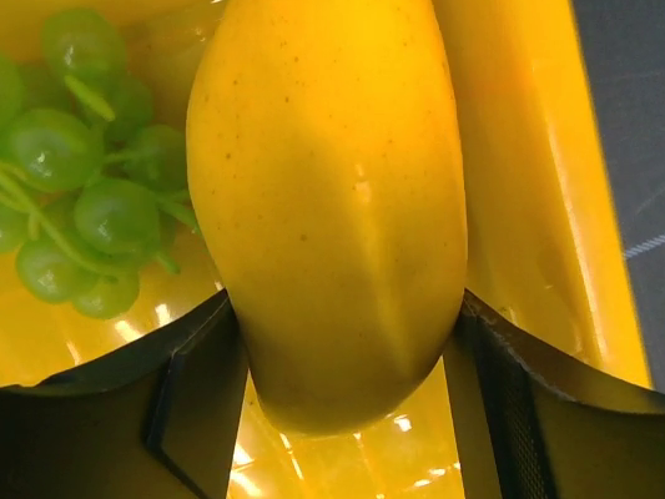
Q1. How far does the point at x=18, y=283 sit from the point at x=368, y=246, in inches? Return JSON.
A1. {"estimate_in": 4.8}

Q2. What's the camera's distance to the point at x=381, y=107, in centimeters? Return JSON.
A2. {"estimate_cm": 8.9}

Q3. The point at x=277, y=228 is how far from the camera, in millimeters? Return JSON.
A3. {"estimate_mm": 96}

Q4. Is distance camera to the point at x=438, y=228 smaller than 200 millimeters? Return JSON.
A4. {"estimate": true}

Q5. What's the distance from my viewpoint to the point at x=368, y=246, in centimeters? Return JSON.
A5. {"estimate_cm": 9.4}

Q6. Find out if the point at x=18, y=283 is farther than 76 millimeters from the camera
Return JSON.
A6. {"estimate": true}

